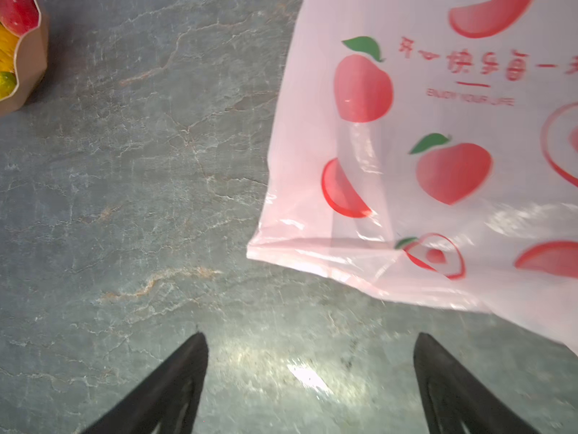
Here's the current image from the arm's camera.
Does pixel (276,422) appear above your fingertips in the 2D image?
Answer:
No.
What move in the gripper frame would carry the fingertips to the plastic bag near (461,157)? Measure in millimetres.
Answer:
Move 132 millimeters right, 32 millimeters up and 141 millimeters forward.
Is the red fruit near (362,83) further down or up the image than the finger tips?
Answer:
The red fruit near (362,83) is further up in the image.
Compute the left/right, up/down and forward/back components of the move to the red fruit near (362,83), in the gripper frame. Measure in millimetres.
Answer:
In the end effector's own frame, reaching the red fruit near (362,83) takes a move of 49 millimeters right, 84 millimeters up and 171 millimeters forward.
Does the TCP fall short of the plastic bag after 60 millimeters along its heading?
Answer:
yes
